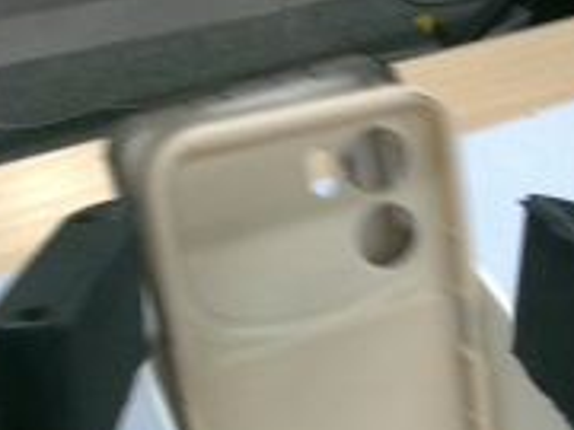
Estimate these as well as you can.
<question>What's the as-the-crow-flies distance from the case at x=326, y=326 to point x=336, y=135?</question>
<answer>50 millimeters.</answer>
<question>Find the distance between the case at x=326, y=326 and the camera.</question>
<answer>181 millimeters.</answer>
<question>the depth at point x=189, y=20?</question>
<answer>1695 millimeters.</answer>
